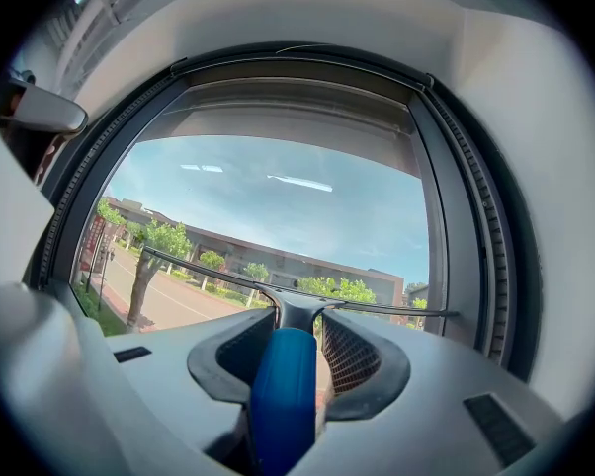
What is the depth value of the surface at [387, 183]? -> 334 millimetres
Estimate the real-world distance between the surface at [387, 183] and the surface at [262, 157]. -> 338 millimetres
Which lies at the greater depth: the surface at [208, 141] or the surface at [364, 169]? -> the surface at [208, 141]
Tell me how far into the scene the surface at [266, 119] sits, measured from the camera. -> 400 millimetres
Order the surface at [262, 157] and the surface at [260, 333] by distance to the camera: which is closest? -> the surface at [260, 333]
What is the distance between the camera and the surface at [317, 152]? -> 366 millimetres
